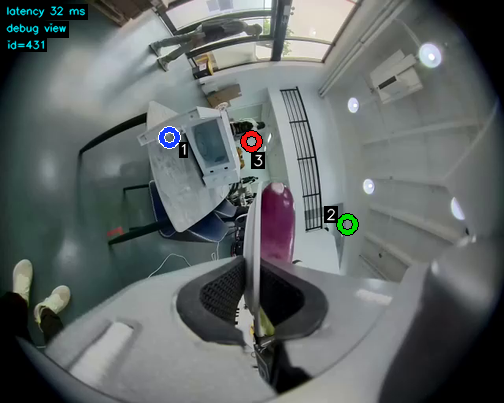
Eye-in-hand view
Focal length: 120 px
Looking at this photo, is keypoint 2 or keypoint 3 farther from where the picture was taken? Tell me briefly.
It's keypoint 3.
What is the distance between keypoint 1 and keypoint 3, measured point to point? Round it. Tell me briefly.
Roughly 21 ft in a straight line.
